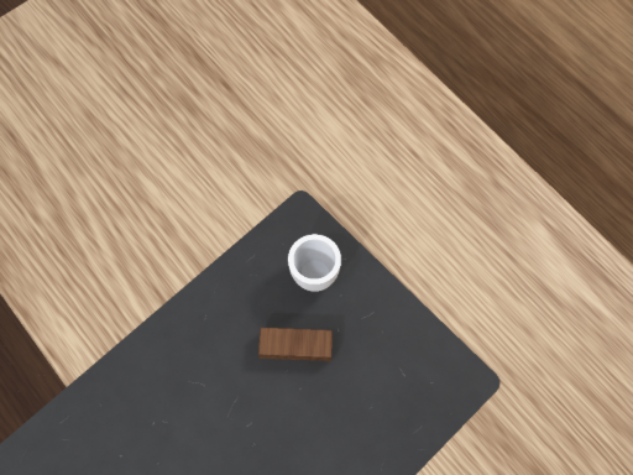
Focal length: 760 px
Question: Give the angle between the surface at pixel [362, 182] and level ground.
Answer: 0 degrees

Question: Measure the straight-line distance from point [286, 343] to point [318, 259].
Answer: 9.3 cm

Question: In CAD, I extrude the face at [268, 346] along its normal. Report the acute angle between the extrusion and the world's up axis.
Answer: 1 degree

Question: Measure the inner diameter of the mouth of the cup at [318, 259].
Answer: 4.0 cm

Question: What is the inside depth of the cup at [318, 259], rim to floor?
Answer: 4.2 cm

